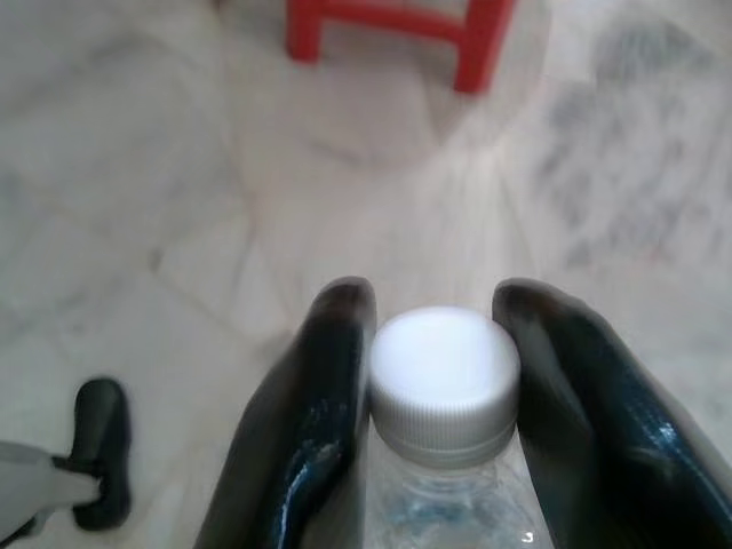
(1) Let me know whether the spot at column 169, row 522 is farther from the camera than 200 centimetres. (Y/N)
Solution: N
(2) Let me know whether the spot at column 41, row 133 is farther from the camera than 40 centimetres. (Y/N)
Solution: Y
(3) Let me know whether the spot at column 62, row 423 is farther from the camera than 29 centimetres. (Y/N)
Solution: Y
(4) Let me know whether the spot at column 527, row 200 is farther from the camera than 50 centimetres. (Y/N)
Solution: Y
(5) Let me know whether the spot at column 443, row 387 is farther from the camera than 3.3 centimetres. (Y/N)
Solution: Y
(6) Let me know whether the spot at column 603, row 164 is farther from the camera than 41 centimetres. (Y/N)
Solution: Y
